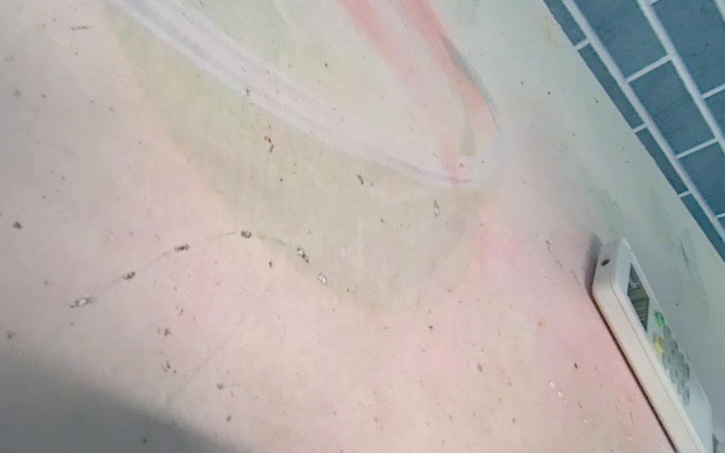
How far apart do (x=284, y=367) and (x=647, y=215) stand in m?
0.465

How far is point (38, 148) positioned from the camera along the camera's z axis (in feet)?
0.372

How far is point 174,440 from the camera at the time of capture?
0.110 m

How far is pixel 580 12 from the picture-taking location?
1.811 ft

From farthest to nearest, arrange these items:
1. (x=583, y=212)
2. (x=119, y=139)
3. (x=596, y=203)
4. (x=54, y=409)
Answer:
(x=596, y=203), (x=583, y=212), (x=119, y=139), (x=54, y=409)

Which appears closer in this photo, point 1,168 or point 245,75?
point 1,168

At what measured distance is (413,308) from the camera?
7.93 inches

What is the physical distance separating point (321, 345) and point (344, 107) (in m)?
0.093

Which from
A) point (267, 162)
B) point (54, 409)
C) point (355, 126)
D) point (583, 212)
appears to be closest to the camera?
point (54, 409)

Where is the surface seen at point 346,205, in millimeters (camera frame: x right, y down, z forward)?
(-7, -5, 194)

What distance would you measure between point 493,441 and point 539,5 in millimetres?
367

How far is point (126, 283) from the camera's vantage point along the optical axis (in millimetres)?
116

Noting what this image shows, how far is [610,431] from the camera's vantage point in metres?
0.300

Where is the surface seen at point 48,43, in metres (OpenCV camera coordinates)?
(-0.073, -0.039, 0.126)

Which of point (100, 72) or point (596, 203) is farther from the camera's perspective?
point (596, 203)

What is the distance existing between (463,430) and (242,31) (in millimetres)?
147

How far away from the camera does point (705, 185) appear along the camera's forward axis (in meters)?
0.709

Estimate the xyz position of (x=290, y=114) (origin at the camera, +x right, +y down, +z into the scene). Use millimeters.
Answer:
(-25, -33, 189)

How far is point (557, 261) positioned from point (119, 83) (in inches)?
10.11

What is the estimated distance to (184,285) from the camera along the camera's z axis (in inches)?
5.06

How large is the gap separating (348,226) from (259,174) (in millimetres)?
38

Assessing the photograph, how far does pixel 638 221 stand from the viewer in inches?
19.47
